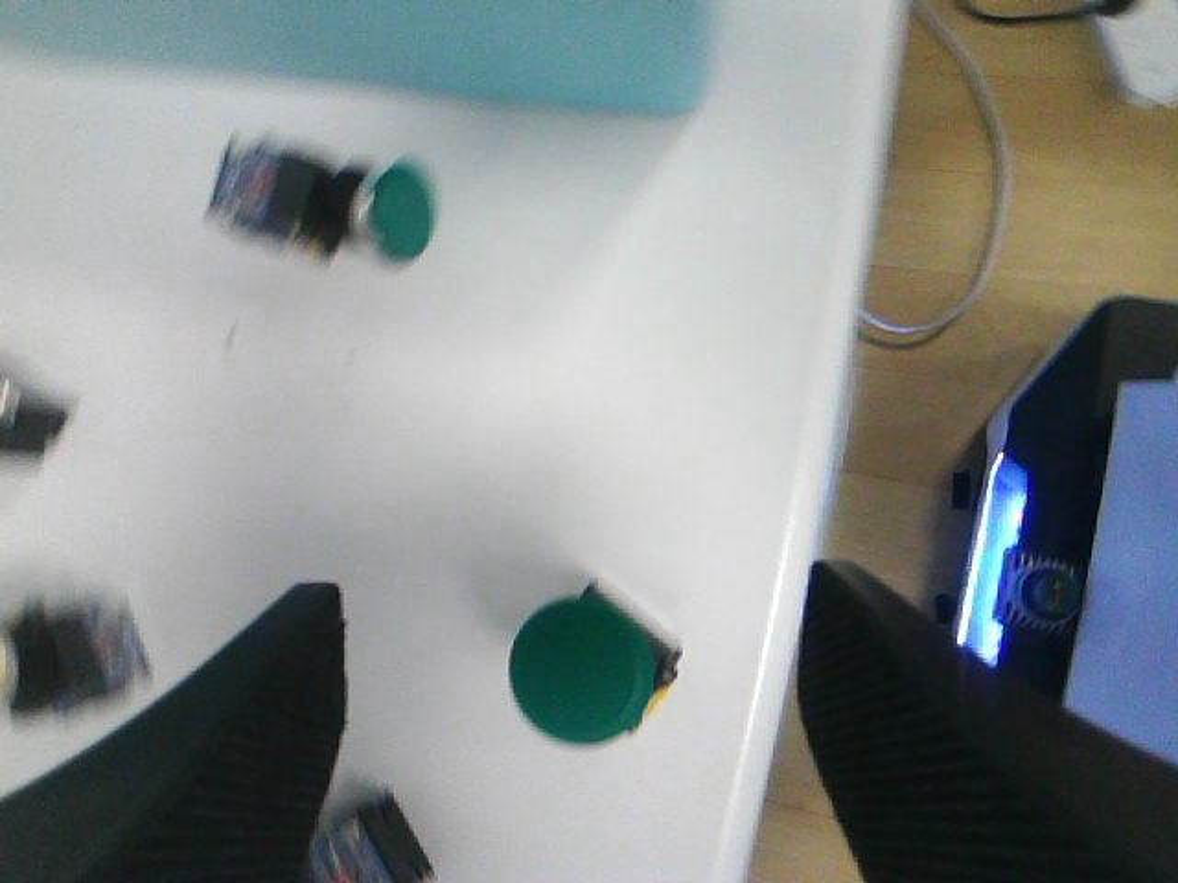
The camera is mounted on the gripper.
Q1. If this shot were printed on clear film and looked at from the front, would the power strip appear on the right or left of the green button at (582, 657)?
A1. right

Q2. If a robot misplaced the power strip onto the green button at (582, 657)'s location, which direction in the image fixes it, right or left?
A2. right

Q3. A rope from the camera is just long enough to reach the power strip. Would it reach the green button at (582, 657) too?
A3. yes

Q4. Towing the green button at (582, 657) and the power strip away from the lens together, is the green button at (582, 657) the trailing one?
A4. yes

